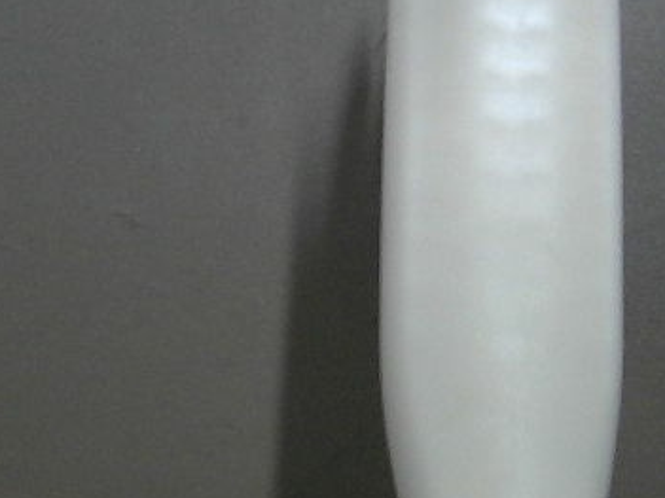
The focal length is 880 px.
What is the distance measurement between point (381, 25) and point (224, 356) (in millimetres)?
102

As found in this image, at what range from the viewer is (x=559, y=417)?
12.0cm

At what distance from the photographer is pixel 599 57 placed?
5.18 inches

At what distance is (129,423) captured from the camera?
23.8 cm

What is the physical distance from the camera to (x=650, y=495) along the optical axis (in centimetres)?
22.6

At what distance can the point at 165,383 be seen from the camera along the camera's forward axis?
0.24 metres

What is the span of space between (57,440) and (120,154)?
79 millimetres

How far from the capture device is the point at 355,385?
235mm

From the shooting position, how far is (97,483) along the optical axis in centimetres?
23.7

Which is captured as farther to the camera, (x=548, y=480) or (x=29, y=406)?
(x=29, y=406)

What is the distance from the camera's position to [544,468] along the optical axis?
0.12 m

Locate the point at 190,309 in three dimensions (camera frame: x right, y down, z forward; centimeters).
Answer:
(-3.8, 1.6, 24.1)

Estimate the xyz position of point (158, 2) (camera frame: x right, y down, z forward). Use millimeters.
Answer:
(-49, -69, 254)

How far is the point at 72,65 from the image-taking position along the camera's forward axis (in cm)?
25.3

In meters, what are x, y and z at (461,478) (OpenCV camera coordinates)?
(0.018, 0.032, 0.119)

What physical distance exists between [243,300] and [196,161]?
4.1 centimetres

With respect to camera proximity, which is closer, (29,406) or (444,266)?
(444,266)

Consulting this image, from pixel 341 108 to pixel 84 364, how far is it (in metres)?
0.10

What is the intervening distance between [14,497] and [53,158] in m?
0.09

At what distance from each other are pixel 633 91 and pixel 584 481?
0.496ft
